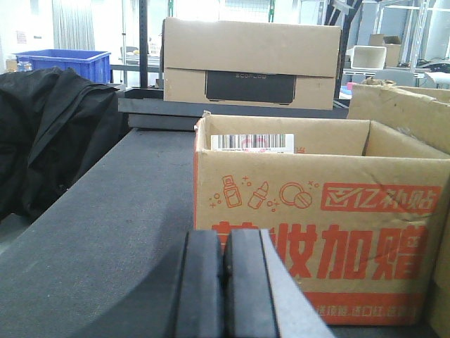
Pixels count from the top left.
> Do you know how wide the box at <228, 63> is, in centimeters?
21.2 centimeters
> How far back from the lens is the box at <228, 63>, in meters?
0.916 meters
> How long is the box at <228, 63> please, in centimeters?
46.1 centimeters
